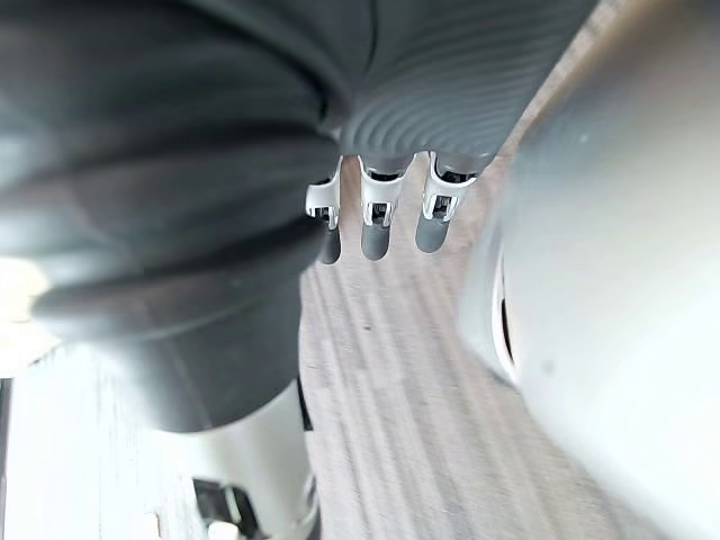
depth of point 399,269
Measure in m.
0.693 m
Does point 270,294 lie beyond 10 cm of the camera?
No
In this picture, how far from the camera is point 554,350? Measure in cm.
13.5 cm
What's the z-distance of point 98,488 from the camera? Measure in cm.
106.9 cm
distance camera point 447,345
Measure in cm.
61.0 cm
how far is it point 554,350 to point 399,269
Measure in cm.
56.1 cm
